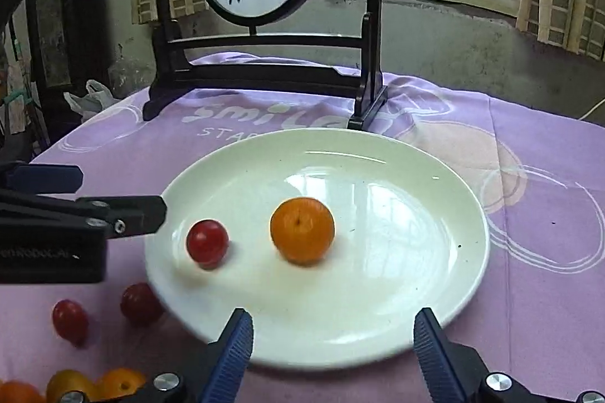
Operator: Left or right: which direction should I push the white plate at (422, 206) to widen its gap from the photo's centre line?
Robot: Right.
Operator: Would pushing the orange mandarin at (302, 229) to the left, as seen from the camera, move it toward the red tomato at (206, 242)?
Robot: Yes.
Operator: If the image centre were the origin and the x-axis pointed left, would the white plate at (422, 206)'s x value be negative or positive?
Robot: Negative.
Operator: To shift a digital zoom from framing the orange mandarin at (302, 229) to framing the red tomato at (206, 242), which horizontal direction must the view pan in the image, right or left?
Robot: Left.
